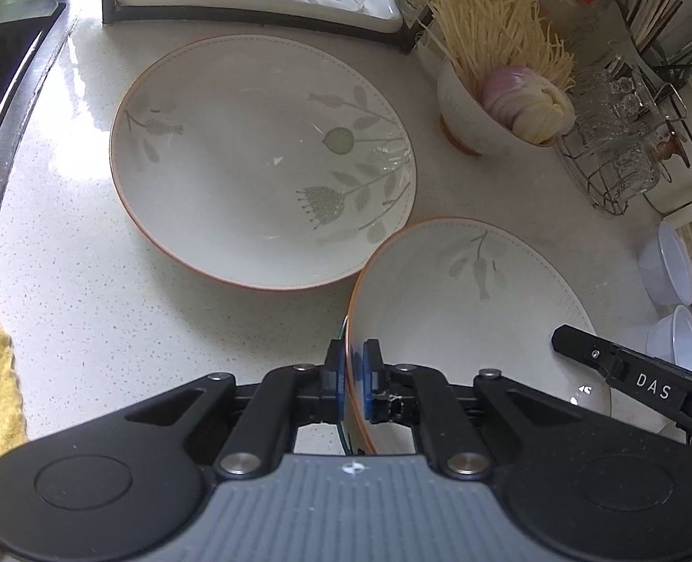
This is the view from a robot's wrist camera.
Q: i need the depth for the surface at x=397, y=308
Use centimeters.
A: 19.1 centimeters
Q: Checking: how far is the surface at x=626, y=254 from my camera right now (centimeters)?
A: 38.6 centimeters
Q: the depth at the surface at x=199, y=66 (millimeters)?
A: 208 millimeters
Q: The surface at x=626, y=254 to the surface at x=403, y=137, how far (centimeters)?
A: 35.1 centimeters
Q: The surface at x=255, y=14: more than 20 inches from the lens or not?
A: nope
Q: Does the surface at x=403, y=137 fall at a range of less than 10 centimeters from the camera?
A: nope
